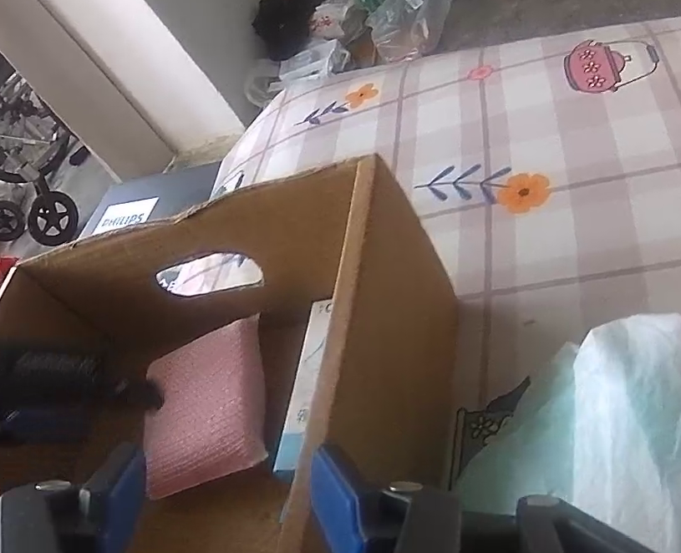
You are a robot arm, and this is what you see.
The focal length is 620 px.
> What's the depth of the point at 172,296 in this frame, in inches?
16.4 in
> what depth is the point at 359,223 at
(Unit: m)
0.280 m
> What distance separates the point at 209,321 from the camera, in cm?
42.8 cm
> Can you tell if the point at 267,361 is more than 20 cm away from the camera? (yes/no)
yes
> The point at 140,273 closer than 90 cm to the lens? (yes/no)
yes
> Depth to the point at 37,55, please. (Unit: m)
1.666 m
